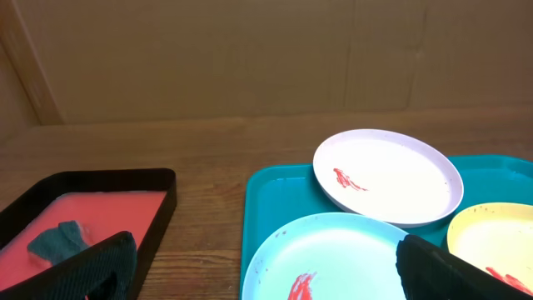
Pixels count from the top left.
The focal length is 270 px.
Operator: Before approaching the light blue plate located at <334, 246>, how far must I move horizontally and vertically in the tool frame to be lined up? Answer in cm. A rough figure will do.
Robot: Right 7 cm, then down 15 cm.
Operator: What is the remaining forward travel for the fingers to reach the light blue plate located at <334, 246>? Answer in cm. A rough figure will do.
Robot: 14 cm.
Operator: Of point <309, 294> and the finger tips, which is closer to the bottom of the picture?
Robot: Point <309, 294>.
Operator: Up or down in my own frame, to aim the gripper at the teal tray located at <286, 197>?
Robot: Down.
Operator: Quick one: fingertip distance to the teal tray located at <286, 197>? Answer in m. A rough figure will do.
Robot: 0.27 m.
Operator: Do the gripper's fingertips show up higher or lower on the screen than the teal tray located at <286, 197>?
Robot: Lower.
